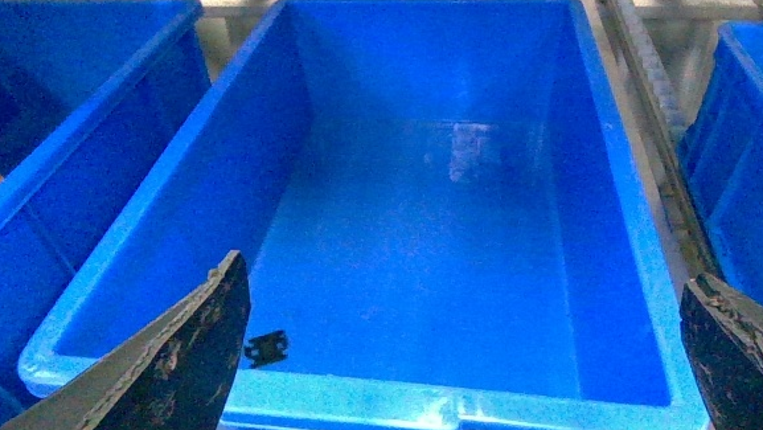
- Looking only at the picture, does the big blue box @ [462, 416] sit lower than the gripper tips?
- Yes.
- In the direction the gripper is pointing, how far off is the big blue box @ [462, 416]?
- Around 72 mm forward.
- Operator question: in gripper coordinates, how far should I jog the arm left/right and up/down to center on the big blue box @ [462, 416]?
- Go 10 mm to the right and 143 mm down.
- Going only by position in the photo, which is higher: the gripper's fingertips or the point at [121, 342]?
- The gripper's fingertips are higher in the photo.
